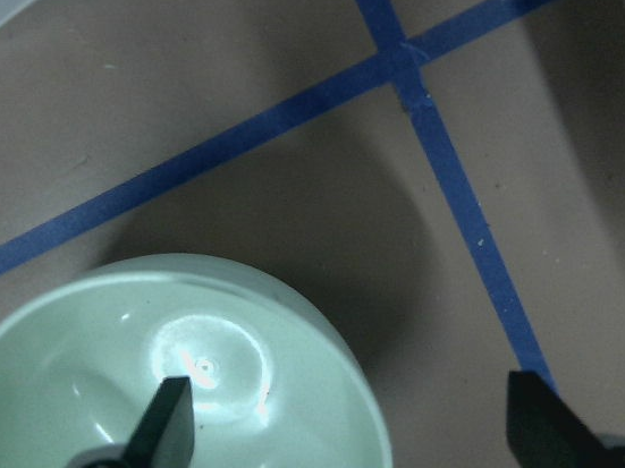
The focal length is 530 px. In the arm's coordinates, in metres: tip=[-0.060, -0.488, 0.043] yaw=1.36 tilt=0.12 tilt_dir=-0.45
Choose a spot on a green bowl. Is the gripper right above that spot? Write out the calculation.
Green bowl: at (61, 382)
Going straight down, the gripper lands at: (341, 316)
Gap right in the image ≈ -0.104 m
Gap up in the image ≈ -0.017 m
Image right, in the arm's axes = (cos(yaw), sin(yaw)) = (cos(1.36), sin(1.36)) = (0.209, 0.978)
Image up, in the arm's axes = (-sin(yaw), cos(yaw)) = (-0.978, 0.209)
Move = gap right * image right + gap up * image up = -0.104 * (0.209, 0.978) + (-0.017) * (-0.978, 0.209) = (-0.005, -0.105) m
Target = tip + move = (-0.060, -0.488) + (-0.005, -0.105) = (-0.065, -0.593) m
Distance to move = sqrt((-0.005)^2 + (-0.105)^2) = 0.105 m
Lined up (within 0.02 m)? 0.105 >= 0.02, so no
